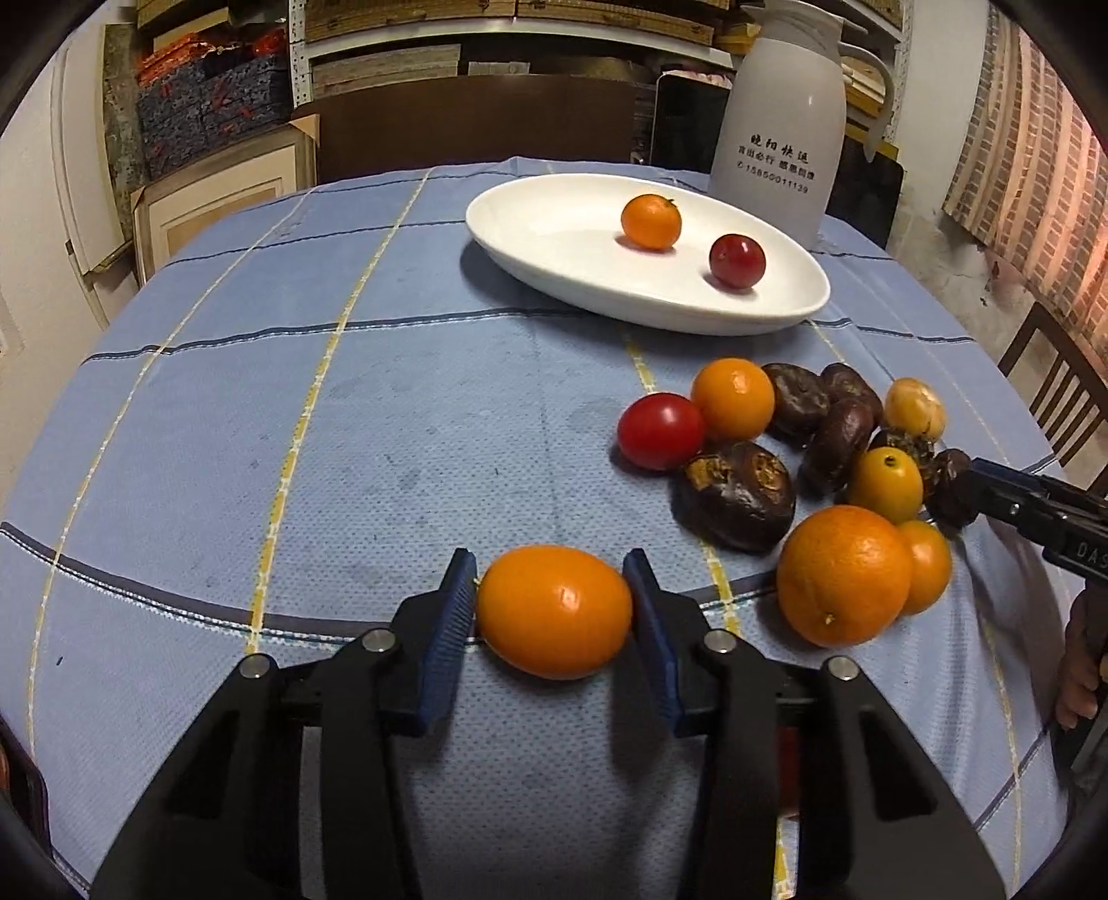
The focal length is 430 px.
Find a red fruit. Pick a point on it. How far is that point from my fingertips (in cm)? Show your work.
Where the fingertips would meet: pixel (547, 567), depth ≈ 13.1 cm
Red fruit: pixel (659, 433), depth ≈ 14.5 cm
Ahead = object depth - fingertip depth = 14.5 - 13.1 = 1.4 cm
Right of the fingertips ≈ 3.9 cm
Down from the fingertips ≈ -4.3 cm
Straight-line distance = sqrt(ahead^2 + right^2 + down^2) = sqrt(1.4^2 + 3.9^2 + (-4.3)^2) = 6.0 cm
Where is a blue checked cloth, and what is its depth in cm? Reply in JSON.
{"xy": [467, 404], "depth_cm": 17.9}
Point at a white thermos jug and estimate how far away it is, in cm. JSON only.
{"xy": [779, 148], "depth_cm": 29.0}
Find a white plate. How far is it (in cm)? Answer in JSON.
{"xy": [552, 232], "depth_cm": 29.3}
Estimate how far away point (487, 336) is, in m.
0.211
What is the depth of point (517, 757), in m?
0.096
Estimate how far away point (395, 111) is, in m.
0.753
